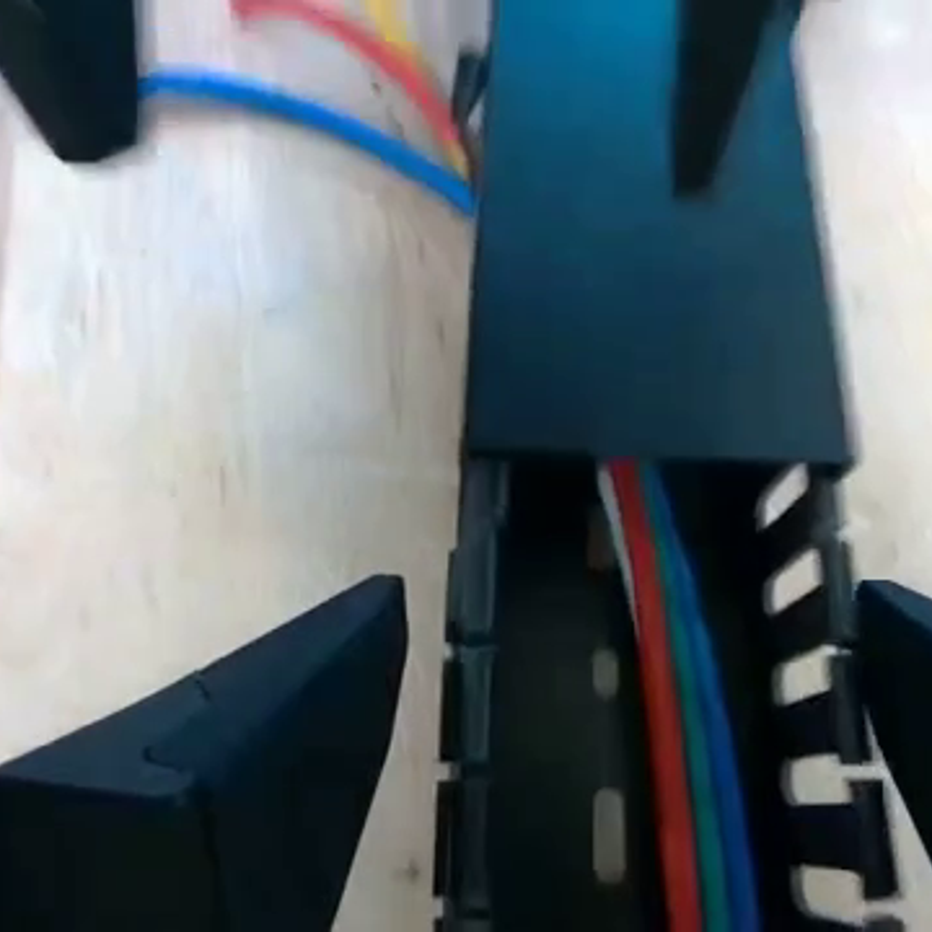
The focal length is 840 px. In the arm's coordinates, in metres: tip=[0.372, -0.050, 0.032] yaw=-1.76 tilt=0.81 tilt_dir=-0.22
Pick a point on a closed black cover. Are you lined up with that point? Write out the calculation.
Closed black cover: at (658, 286)
Going straight down, the gripper lands at: (618, 665)
Gap right in the picture ≈ 0.004 m
Gap up in the picture ≈ 0.043 m
Picture right, in the arm's axes = (cos(yaw), sin(yaw)) = (cos(-1.76), sin(-1.76)) = (-0.188, -0.982)
Picture up, in the arm's axes = (-sin(yaw), cos(yaw)) = (0.982, -0.188)
Move = gap right · picture right + gap up · picture up = 0.004 · (-0.188, -0.982) + 0.043 · (0.982, -0.188) = (0.041, -0.012) m
Target = tip + move = (0.372, -0.050) + (0.041, -0.012) = (0.413, -0.062) m
Distance to move = √(0.041² + (-0.012)²) = 0.043 m
Lined up (within 0.02 m)? 0.043 ≥ 0.02, so no
